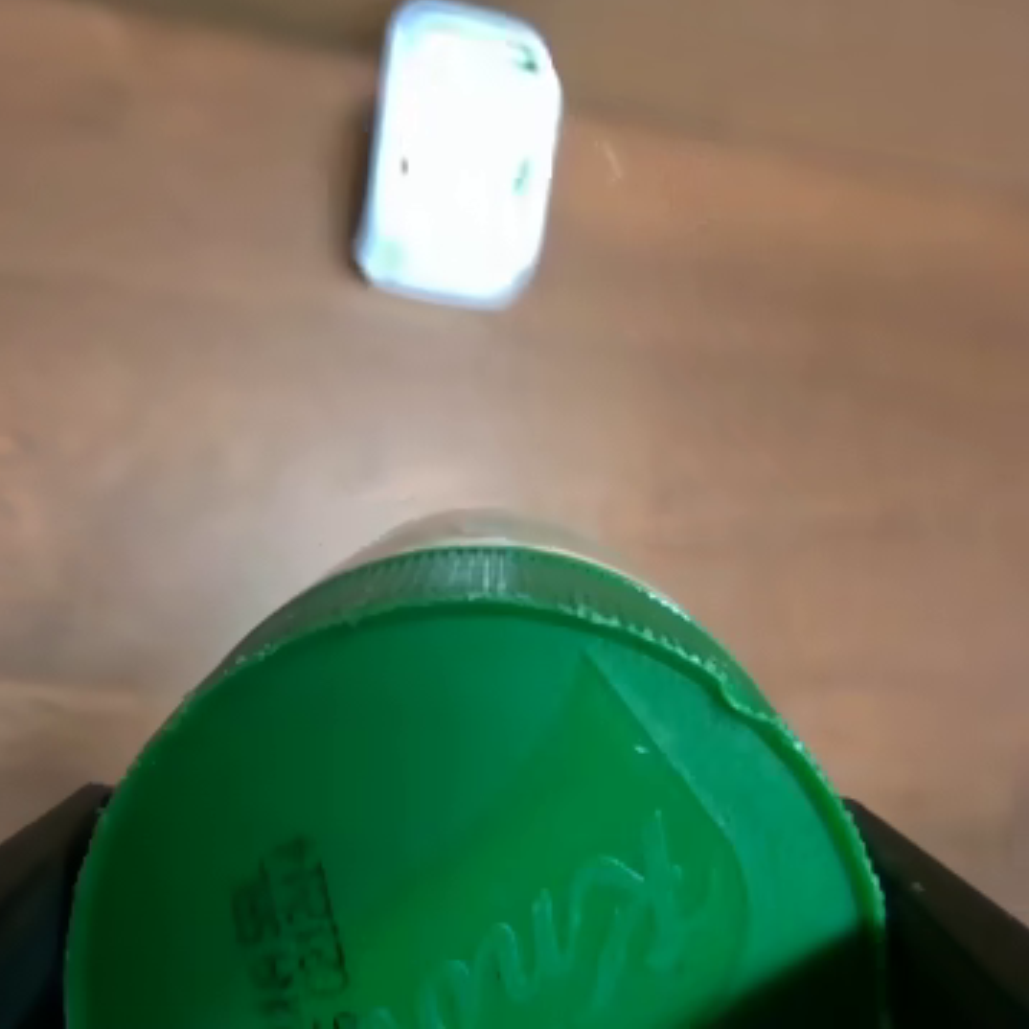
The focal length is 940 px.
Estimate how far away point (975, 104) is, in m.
0.703
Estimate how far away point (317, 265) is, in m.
0.525
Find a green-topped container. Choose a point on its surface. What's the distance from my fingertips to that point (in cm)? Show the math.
Where the fingertips would meet: at (454, 844), depth ~ 9.5 cm
Green-topped container: at (475, 817), depth ~ 7.1 cm
Forward = object depth - fingertip depth = 7.1 - 9.5 = -2.4 cm
Right of the fingertips ~ 0.2 cm
Down from the fingertips ~ -1.1 cm
Straight-line distance = sqrt(forward**2 + right**2 + down**2) = sqrt((-2.4)**2 + 0.2**2 + (-1.1)**2) = 2.6 cm
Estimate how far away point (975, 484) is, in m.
0.630
